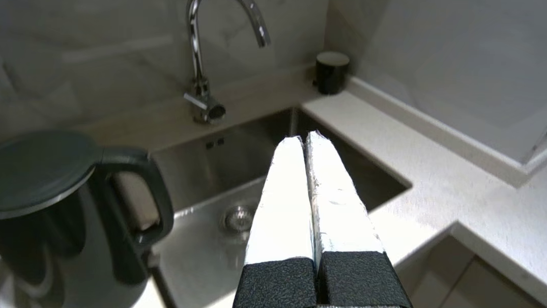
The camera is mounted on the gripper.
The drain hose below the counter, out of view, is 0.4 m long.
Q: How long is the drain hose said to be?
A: The drain hose is said to be 0.4 m long.
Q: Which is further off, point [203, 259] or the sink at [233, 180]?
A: sink at [233, 180]
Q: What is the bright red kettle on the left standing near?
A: The kettle is dark grey, not red; it's near the sink.
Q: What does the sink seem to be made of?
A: Stainless steel
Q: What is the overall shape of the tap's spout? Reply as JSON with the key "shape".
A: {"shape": "curved arch"}
